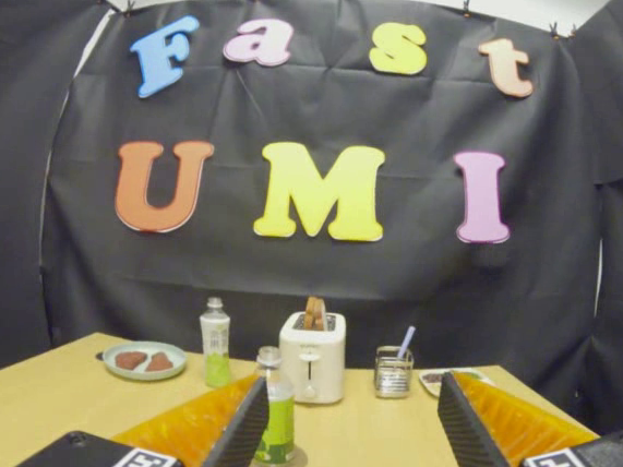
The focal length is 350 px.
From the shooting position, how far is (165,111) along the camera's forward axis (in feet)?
3.277

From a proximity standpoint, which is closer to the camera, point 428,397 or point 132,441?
point 132,441

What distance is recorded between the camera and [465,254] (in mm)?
889

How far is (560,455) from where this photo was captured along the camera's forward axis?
0.182 feet

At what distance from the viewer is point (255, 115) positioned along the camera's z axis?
3.228ft

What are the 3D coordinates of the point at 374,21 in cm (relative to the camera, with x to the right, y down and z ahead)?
(19.0, -85.8, 100.4)

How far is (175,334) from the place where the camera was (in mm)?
916

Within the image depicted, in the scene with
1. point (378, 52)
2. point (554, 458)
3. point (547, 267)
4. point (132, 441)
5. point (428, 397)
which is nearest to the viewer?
point (554, 458)

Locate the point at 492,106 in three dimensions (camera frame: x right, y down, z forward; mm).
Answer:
(558, -471, 938)

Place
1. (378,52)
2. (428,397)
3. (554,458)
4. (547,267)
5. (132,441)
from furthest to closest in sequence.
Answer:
(378,52) → (547,267) → (428,397) → (132,441) → (554,458)

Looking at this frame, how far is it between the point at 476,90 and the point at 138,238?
3.808ft

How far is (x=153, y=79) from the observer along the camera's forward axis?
39.64 inches

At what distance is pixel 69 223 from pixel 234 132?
2.082ft

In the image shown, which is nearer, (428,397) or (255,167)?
(428,397)

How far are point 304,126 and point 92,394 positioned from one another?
94.6 centimetres

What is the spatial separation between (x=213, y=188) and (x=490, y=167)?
0.797 m

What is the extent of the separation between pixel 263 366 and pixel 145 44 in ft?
4.254

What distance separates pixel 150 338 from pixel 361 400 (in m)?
0.641

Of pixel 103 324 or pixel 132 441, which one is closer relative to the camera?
pixel 132 441

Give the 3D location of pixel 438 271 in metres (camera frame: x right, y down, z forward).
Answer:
(0.334, 0.115, 0.889)

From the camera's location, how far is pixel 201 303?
3.034 ft

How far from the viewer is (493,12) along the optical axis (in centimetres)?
96.4

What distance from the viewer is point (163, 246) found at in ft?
3.105
